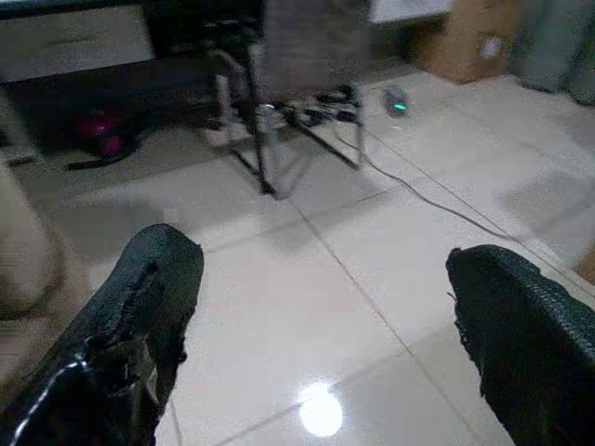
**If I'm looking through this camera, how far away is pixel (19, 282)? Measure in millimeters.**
556 millimeters.

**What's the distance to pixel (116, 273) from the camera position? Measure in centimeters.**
7.3 centimeters.

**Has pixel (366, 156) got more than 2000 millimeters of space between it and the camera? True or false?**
False.

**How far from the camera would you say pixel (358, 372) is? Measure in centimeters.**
84.2 centimeters.

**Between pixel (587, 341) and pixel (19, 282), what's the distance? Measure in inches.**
26.7 inches.

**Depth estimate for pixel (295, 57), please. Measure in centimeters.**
99.5 centimeters.

